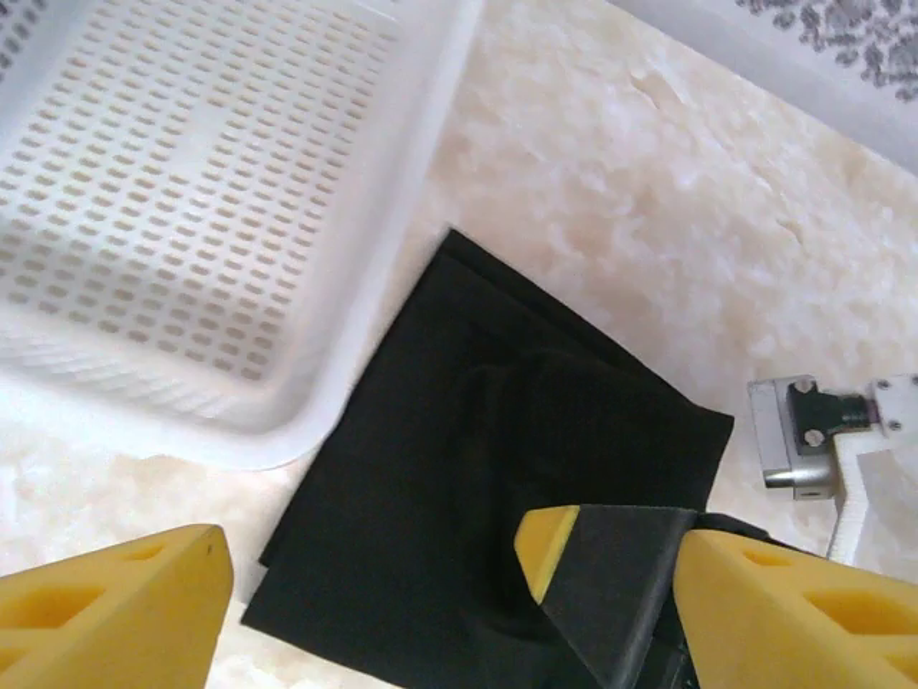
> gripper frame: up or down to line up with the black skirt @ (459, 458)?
Down.
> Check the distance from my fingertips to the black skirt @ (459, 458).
9.9 inches.
